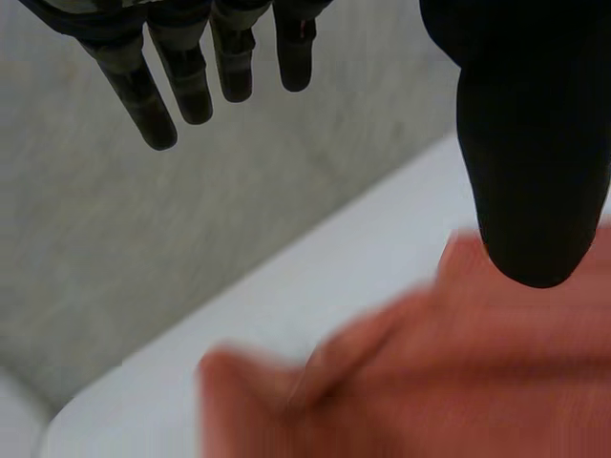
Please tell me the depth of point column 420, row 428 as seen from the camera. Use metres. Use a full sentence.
In camera coordinates, point column 420, row 428 has a depth of 0.252 m.
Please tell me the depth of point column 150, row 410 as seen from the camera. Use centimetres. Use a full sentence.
From the lens, point column 150, row 410 is about 43.7 cm away.
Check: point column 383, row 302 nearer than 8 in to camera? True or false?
False.
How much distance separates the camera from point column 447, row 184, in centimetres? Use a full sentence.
The estimated depth of point column 447, row 184 from the camera is 60.0 cm.
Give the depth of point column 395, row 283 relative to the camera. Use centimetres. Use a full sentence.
The depth of point column 395, row 283 is 42.0 cm.
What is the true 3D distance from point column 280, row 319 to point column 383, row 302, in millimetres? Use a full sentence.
The 3D distance between point column 280, row 319 and point column 383, row 302 comes to 144 mm.
